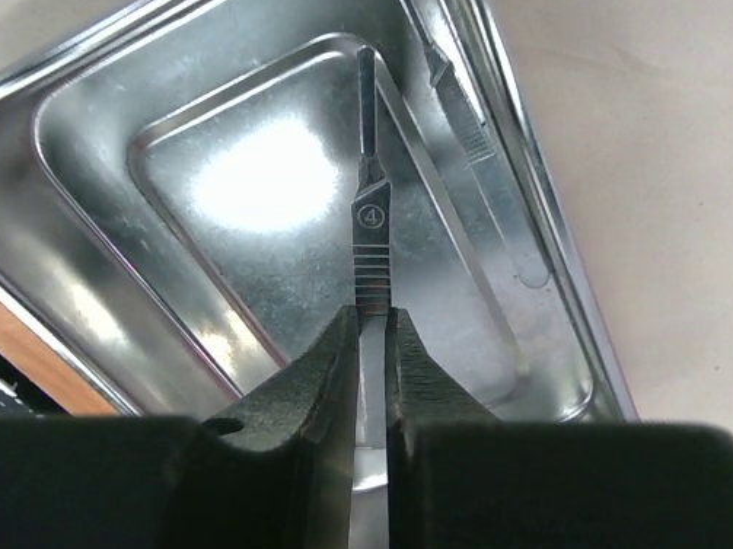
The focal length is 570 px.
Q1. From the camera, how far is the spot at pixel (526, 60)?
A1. 17.0 centimetres.

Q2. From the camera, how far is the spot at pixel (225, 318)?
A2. 22.9 centimetres.

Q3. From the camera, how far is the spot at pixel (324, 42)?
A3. 17.0 centimetres.

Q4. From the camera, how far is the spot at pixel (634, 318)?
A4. 22.7 centimetres.

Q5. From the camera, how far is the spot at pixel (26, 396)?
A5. 25.9 centimetres.

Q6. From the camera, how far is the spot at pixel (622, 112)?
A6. 17.9 centimetres.

